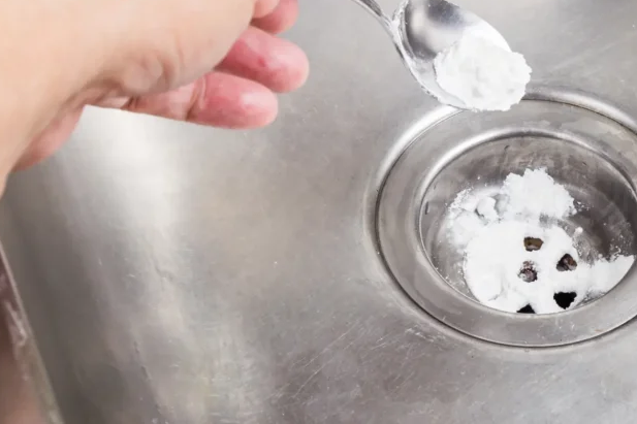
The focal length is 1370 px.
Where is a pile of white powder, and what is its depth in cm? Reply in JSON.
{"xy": [526, 247], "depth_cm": 48.6}
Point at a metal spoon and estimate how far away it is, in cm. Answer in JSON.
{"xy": [405, 23], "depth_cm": 47.4}
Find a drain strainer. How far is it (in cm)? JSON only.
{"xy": [575, 163], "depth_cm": 47.9}
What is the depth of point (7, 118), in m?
0.315
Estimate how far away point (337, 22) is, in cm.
50.1
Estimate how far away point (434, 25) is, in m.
0.474
